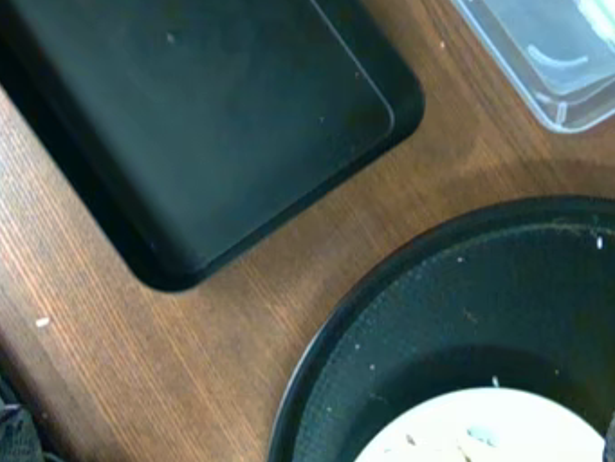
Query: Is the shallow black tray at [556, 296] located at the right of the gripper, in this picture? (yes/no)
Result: Yes.
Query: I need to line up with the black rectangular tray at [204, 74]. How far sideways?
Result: Left: 3.0 inches.
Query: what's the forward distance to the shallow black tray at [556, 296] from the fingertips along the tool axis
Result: Roughly 9.4 inches.
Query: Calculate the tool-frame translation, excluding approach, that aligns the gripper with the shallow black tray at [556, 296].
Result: Right: 5.6 inches, down: 5.0 inches.
